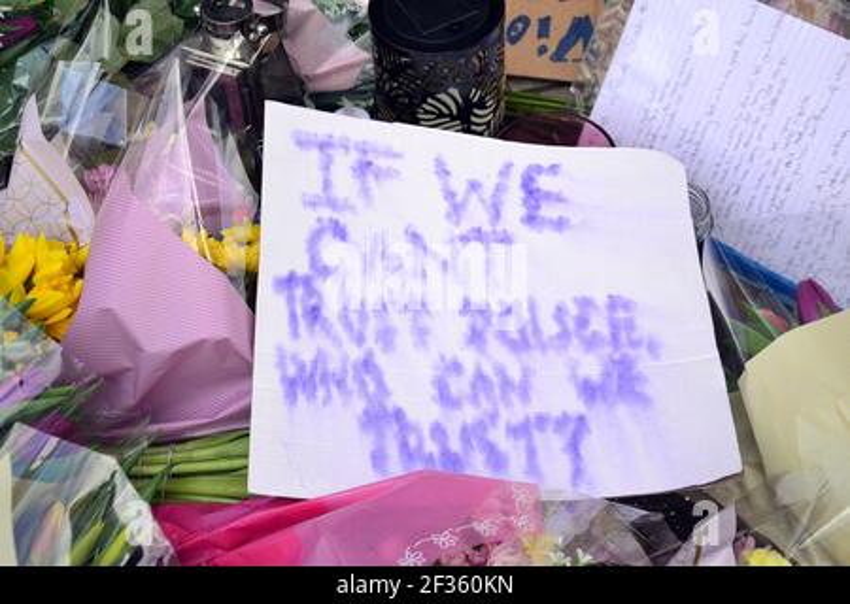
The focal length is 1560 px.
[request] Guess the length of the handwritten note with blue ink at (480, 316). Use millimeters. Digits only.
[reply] 299
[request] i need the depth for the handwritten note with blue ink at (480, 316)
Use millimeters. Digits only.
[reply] 998
